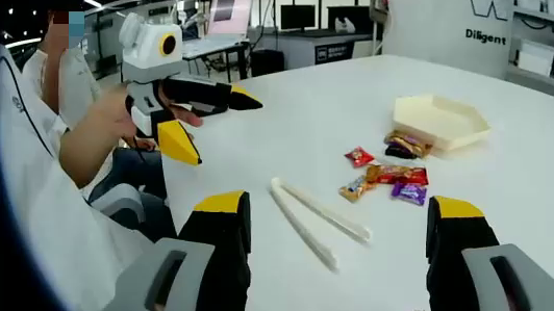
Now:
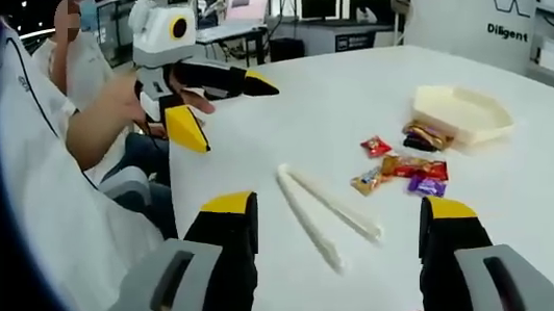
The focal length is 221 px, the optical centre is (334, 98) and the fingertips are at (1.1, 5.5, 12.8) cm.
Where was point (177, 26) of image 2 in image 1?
[167, 43]
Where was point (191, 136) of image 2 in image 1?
[182, 150]
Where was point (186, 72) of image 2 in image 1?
[174, 87]
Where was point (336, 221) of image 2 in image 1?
[329, 228]
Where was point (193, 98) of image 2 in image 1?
[181, 112]
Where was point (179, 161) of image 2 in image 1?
[173, 175]
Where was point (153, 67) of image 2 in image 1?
[144, 82]
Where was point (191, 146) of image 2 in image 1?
[183, 159]
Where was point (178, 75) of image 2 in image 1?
[166, 90]
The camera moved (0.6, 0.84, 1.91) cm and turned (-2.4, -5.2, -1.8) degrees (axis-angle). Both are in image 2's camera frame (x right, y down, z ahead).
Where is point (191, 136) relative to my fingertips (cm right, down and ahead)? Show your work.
Match in image 1: (182, 150)
Lens distortion: too large to triangulate
Depth by eye ≈ 14.6 cm
Right of the camera ≈ -11.3 cm
Down from the camera ≈ 3.0 cm
Offset = (right, down, depth) - fingertips = (-11.3, 3.0, 14.6) - (1.1, 5.5, 12.8) = (-12.4, -2.5, 1.8) cm
If I closed now, would that point be between the fingertips? no
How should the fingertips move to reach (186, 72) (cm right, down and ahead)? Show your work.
Match in image 1: (174, 87)
Lens distortion: too large to triangulate
Depth by eye ≈ 22.5 cm
Right of the camera ≈ -18.0 cm
Down from the camera ≈ -3.2 cm
Offset = (right, down, depth) - fingertips = (-18.0, -3.2, 22.5) - (1.1, 5.5, 12.8) = (-19.1, -8.7, 9.7) cm
If I closed now, would that point be between the fingertips? no
